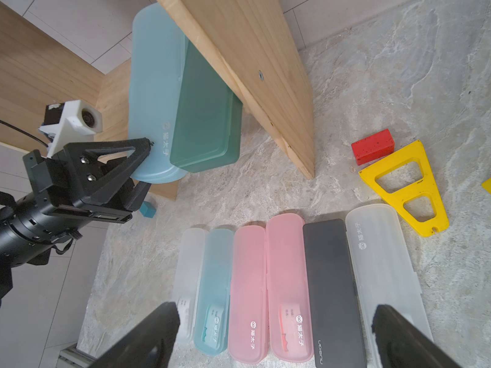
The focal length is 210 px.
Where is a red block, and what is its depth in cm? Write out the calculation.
Pixel: (374, 147)
Edge pixels: (369, 136), (378, 158)
Apparent size = √((378 - 369)² + (158 - 136)²) = 24 px
Physical size ≈ 3.7 cm
Depth = focal length · physical size / apparent size = 210 · 3.7 / 24 = 32.4 cm
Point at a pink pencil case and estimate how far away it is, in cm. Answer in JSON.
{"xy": [288, 305], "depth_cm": 34.3}
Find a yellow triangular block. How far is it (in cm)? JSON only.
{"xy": [413, 152], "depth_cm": 31.8}
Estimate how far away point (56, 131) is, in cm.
26.4
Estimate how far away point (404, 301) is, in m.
0.281
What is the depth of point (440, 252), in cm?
28.3
